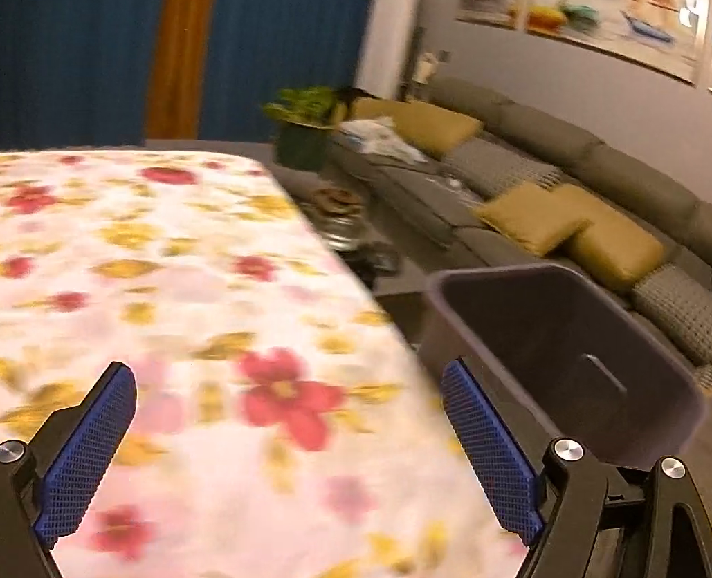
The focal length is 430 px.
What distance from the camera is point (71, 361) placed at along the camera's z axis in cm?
21.9

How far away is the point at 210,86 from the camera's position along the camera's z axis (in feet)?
8.677

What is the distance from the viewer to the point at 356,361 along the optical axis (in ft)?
0.989

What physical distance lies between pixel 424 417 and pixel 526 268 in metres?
0.192

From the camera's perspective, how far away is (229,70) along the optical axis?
2.647m

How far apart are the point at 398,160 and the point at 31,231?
209.4cm

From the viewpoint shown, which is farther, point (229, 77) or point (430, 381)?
point (229, 77)

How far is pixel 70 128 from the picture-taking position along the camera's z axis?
225.2 centimetres

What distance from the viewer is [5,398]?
17.7cm

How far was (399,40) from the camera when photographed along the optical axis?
9.310ft

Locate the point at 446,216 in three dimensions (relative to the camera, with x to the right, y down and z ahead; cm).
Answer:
(38.5, -29.9, 173.0)

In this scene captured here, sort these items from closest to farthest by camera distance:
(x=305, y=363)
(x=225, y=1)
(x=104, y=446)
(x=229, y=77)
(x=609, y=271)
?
(x=104, y=446) → (x=305, y=363) → (x=609, y=271) → (x=225, y=1) → (x=229, y=77)

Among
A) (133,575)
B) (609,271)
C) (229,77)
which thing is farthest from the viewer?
(229,77)

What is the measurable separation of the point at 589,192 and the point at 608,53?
0.833 m

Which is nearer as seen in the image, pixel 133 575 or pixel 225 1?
pixel 133 575

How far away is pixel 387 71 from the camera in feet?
9.675

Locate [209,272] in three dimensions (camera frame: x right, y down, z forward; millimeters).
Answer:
(-125, -14, 347)

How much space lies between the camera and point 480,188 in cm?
209.1

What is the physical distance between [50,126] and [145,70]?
2.573 feet

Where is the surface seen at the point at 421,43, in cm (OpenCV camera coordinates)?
(60.4, -198.6, 303.8)

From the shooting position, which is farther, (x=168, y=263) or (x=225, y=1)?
(x=225, y=1)

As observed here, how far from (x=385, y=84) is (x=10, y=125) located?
2.815 meters

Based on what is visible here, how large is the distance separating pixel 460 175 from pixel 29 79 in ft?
9.280
